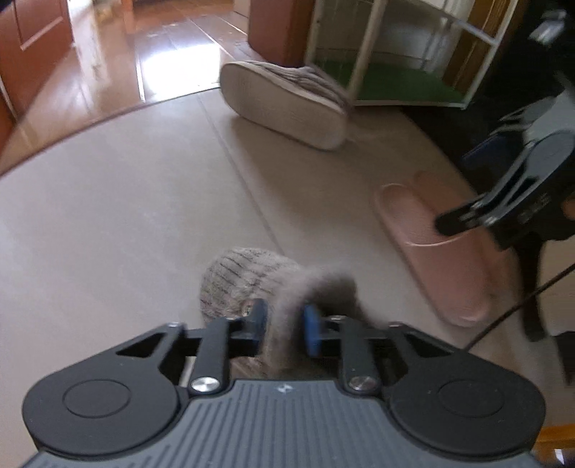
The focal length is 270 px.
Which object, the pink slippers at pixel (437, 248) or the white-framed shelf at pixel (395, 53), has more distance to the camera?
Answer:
I think the white-framed shelf.
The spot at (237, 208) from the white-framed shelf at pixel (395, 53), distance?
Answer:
Roughly 712 millimetres in a straight line.
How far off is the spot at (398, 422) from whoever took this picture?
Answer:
The camera is 49 millimetres from the spot at (398, 422).
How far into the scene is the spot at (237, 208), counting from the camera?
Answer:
I'd estimate 358 millimetres.
